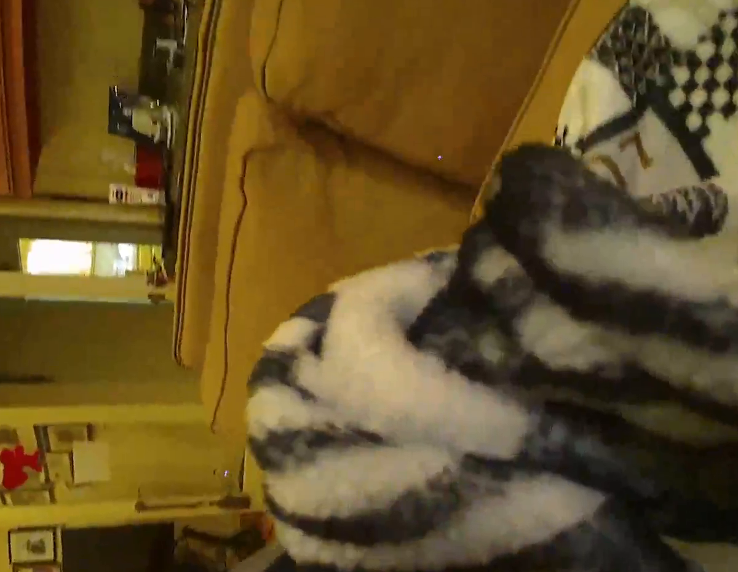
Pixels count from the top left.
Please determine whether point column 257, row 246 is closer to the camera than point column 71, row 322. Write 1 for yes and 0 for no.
1
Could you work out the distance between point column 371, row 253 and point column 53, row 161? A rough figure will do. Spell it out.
two hundred six centimetres
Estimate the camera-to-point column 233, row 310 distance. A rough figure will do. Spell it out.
eighty-seven centimetres
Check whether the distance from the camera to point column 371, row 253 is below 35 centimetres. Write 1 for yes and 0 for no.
0
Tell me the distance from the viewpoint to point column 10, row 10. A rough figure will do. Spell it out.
one hundred sixty-six centimetres
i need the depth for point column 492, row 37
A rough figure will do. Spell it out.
fifty-six centimetres
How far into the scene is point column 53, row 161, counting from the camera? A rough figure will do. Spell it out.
two hundred thirty-one centimetres
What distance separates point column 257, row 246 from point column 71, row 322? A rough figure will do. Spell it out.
three hundred thirty-six centimetres
